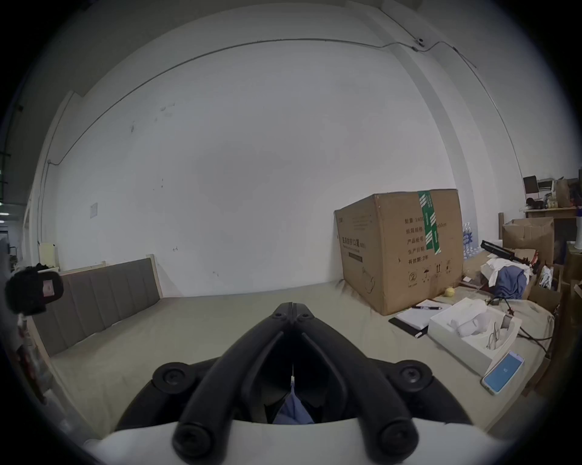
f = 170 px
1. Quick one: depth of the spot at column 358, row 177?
Maybe 118.6 centimeters.
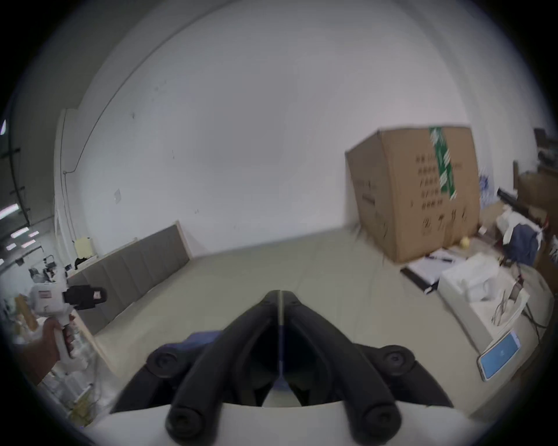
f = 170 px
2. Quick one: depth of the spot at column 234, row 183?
Maybe 119.9 centimeters.
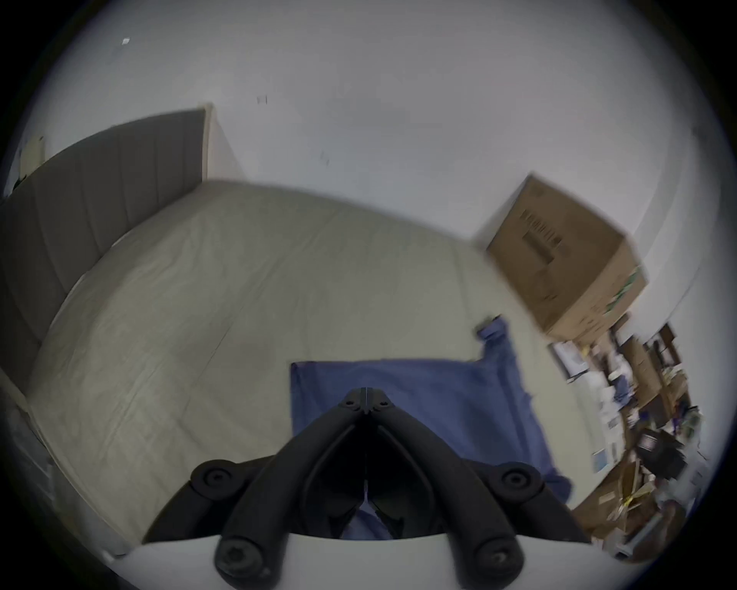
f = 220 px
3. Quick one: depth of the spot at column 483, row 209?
Maybe 93.0 centimeters.
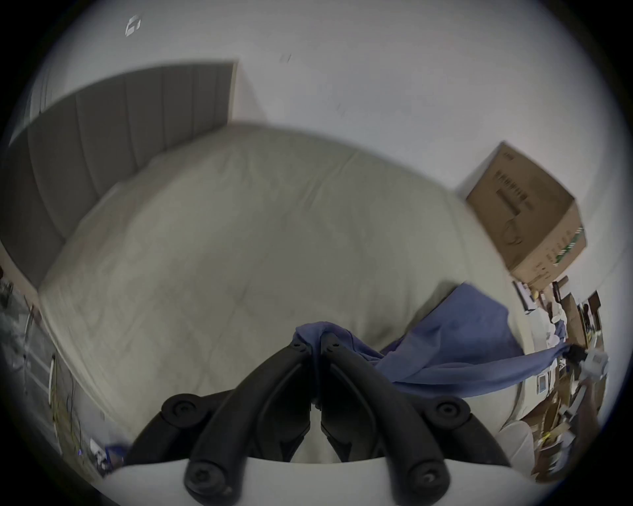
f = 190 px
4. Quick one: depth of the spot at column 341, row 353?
Maybe 8.1 centimeters.
